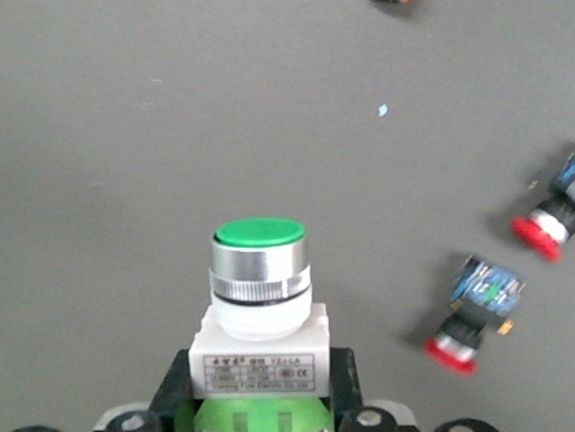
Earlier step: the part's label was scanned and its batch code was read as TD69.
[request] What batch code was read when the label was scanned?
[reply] The batch code was TD69.
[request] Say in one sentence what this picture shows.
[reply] A push button with a green top and a white labelled body sits between black gripper parts above a grey surface, with red-capped button parts lying off to the right.
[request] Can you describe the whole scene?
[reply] A green-topped push button with a silver ring and a white labelled box stands upright at the bottom of the view, with black gripper parts on either side. Below it is a plain grey surface with a small pale blue scrap on it. On the right are two red-capped parts with black and blue bodies, and a bit of another object shows at the top edge.
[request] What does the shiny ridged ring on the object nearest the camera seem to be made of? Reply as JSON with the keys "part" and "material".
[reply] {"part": "shiny ridged ring", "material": "metal"}
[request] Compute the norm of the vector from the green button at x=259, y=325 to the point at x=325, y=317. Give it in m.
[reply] I'd say 0.023 m.
